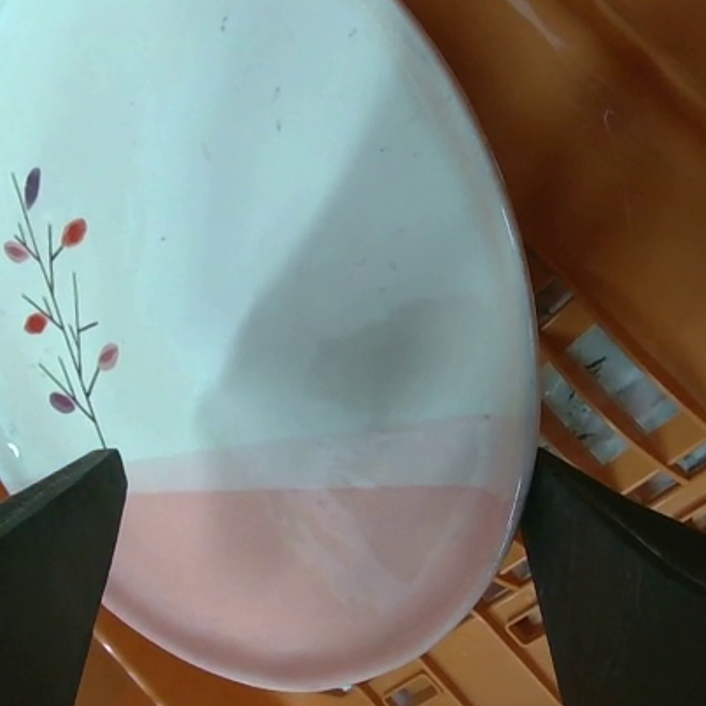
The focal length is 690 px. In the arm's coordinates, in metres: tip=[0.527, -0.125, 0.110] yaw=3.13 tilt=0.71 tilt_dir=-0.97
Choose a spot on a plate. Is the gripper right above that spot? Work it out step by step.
Plate: at (209, 242)
Where the gripper would land: (343, 445)
Offset right in the image ≈ -0.040 m
Offset up in the image ≈ 0.045 m
Image right, in the arm's axes = (cos(yaw), sin(yaw)) = (cos(3.13), sin(3.13)) = (-1.000, 0.012)
Image up, in the arm's axes = (-sin(yaw), cos(yaw)) = (-0.012, -1.000)
Move = offset right × image right + offset up × image up = -0.040 × (-1.000, 0.012) + 0.045 × (-0.012, -1.000) = (0.039, -0.045) m
New position = tip + move = (0.527, -0.125) + (0.039, -0.045) = (0.566, -0.170) m
Distance to move = √(0.039² + (-0.045)²) = 0.060 m
Lined up (within 0.02 m)? 0.060 ≥ 0.02, so no
